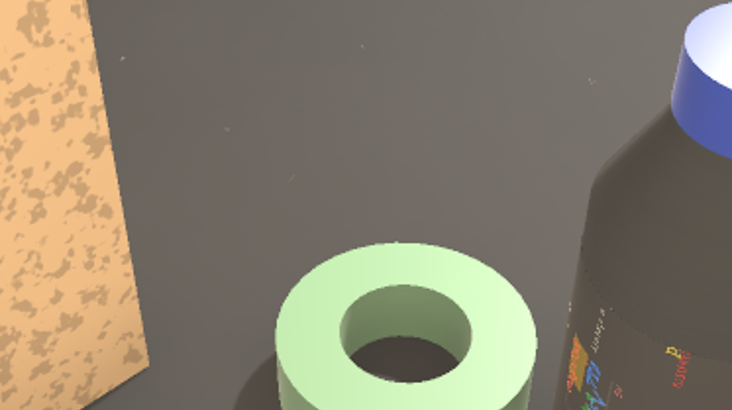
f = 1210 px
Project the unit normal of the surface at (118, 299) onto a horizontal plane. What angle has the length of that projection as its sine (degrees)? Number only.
90
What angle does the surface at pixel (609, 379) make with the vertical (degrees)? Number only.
0
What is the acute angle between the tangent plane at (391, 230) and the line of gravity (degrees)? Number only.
90
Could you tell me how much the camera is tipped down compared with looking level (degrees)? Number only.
42
